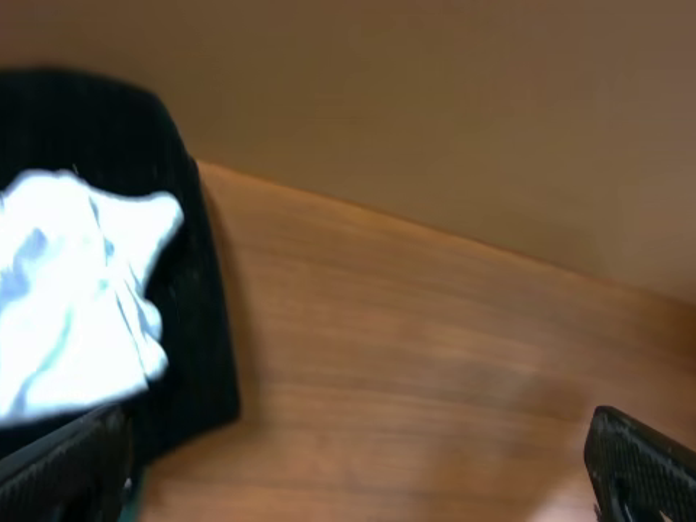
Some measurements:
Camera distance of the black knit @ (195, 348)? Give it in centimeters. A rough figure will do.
33 centimeters
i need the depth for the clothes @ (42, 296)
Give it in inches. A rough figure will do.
11 inches
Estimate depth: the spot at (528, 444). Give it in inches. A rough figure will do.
21 inches
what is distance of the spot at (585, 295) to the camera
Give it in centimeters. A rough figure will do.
70 centimeters
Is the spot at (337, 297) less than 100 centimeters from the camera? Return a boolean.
True
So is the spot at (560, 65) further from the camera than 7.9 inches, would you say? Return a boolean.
True
